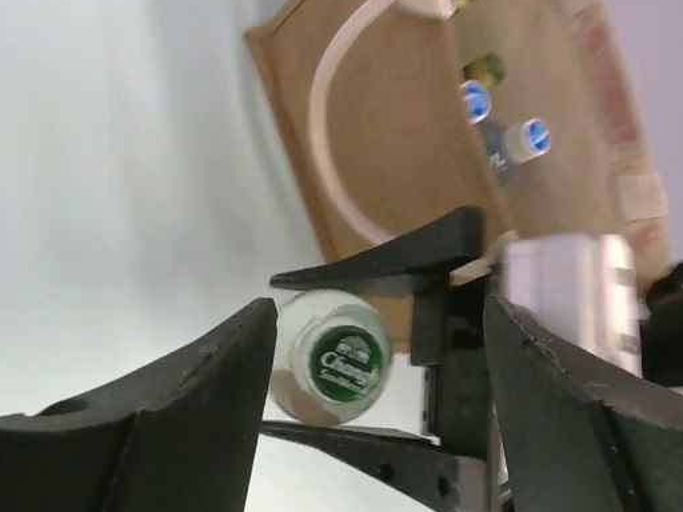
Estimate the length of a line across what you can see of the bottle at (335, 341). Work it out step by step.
Real span ≈ 5.8 cm
Edges: (325, 424), (341, 292)
Span in pixels = sqrt((341 - 325)^2 + (424 - 292)^2) = 133 px
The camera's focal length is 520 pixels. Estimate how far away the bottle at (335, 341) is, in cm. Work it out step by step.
Distance = focal length * real span / span in pixels = 520 * 5.8 / 133 = 22.7 cm
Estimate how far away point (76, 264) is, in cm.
39.0
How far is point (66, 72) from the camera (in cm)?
40.1
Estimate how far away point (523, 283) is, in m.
0.16
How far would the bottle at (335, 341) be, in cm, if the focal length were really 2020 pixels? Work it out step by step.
Distance = focal length * real span / span in pixels = 2020 * 5.8 / 133 = 88.1 cm
